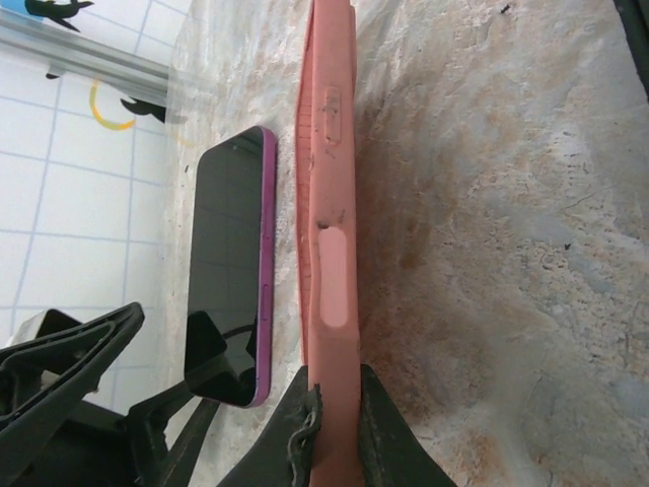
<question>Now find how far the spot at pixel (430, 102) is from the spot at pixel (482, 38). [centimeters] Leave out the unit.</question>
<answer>2.3</answer>
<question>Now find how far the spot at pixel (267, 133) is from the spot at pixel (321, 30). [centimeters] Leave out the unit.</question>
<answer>11.2</answer>
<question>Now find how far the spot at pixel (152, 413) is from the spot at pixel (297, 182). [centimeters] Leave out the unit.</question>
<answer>17.2</answer>
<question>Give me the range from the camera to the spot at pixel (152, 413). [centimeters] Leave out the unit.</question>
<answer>24.1</answer>
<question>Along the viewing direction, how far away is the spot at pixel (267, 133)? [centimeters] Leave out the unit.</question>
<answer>21.1</answer>
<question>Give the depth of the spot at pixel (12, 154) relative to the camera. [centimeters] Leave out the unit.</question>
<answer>45.4</answer>
